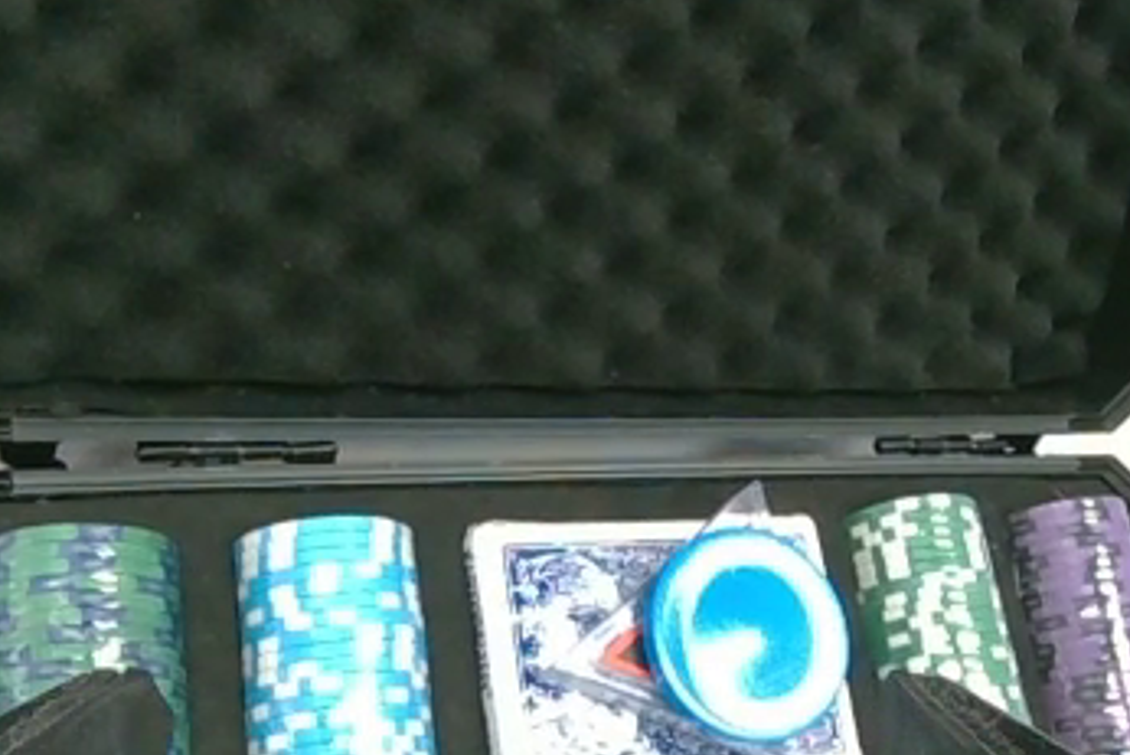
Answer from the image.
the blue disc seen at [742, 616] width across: 4.9 cm
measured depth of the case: 29.4 cm
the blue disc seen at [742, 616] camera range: 29.0 cm
